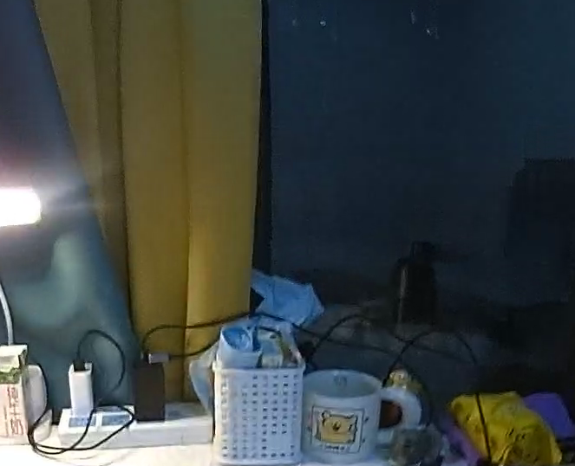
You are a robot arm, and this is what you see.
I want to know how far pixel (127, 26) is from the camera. roughly 0.554 meters
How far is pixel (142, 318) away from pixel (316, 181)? roughly 0.287 meters
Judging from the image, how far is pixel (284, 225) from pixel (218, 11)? roughly 0.291 meters
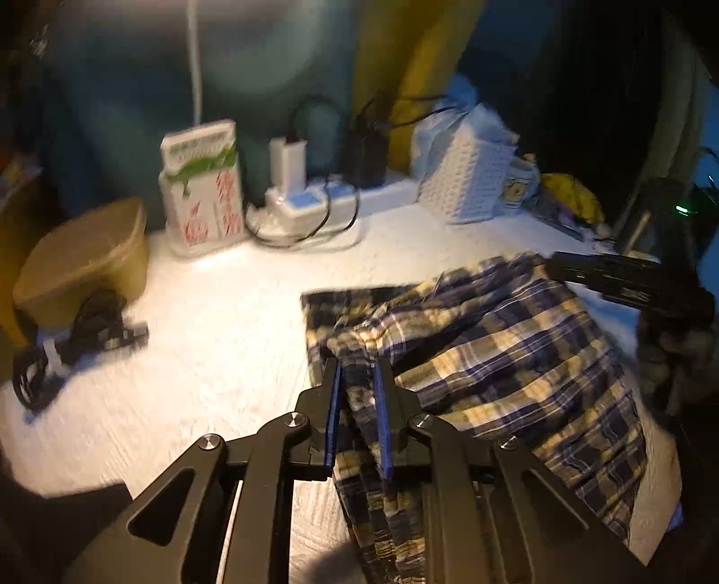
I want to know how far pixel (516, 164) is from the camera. roughly 0.331 meters
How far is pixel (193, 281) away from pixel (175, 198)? roughly 0.076 meters
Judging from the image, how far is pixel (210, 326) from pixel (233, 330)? roughly 0.020 meters
